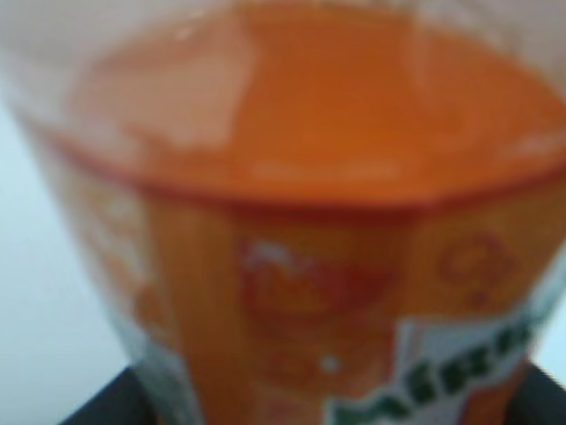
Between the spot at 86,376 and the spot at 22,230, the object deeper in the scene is the spot at 22,230.
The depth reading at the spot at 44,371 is 19.2 cm.
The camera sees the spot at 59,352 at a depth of 19.6 cm.
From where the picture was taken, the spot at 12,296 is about 21.1 cm away.
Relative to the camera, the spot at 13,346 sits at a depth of 19.9 cm.
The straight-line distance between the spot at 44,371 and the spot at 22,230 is 6.2 cm.
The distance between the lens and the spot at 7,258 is 22.1 cm.
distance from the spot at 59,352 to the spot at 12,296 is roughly 3.1 cm
